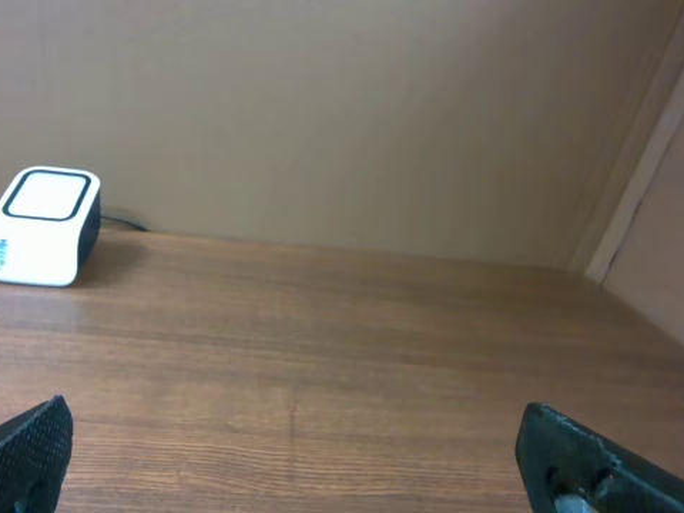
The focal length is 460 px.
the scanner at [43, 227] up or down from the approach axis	Down.
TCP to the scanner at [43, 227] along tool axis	13.8 in.
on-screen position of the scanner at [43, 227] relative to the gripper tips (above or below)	Above.
